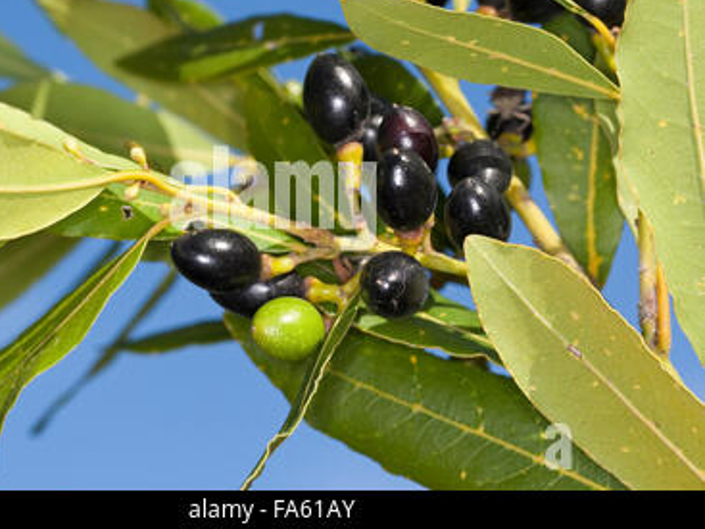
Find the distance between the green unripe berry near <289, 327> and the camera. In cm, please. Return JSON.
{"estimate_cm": 20.9}
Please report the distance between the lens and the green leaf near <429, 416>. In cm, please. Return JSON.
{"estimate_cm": 22.5}
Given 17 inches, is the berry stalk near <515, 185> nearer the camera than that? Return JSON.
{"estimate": true}
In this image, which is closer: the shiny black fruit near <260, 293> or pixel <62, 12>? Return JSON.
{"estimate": "shiny black fruit near <260, 293>"}
